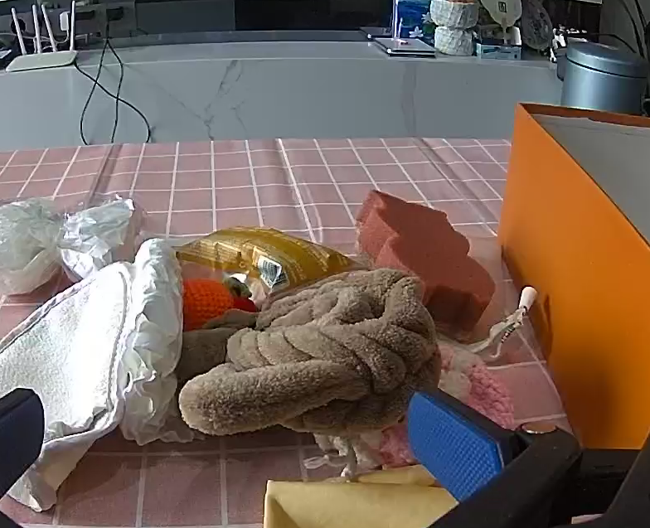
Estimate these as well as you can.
depth at the surface at (x=346, y=373): 0.23 m
the surface at (x=220, y=152) z-depth: 0.68 m
the surface at (x=247, y=394) camera range: 0.22 m
the surface at (x=134, y=90) depth: 1.63 m
